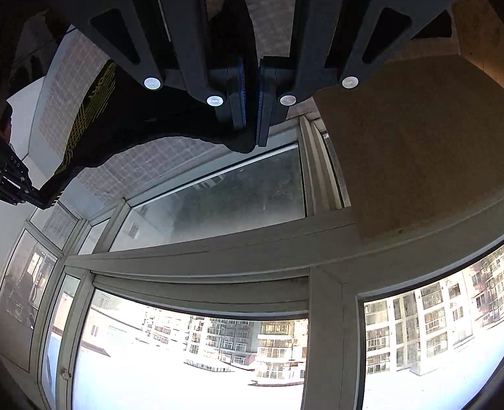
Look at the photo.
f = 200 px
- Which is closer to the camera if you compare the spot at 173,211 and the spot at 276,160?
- the spot at 276,160
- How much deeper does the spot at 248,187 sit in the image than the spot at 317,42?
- about 48.8 cm
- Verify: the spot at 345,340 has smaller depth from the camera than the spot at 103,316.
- yes
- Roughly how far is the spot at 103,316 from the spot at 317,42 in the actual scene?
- about 79.6 cm
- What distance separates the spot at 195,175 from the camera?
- about 67.1 cm
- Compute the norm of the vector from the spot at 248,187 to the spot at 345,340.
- about 42.9 cm
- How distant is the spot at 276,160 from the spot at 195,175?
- about 29.3 cm
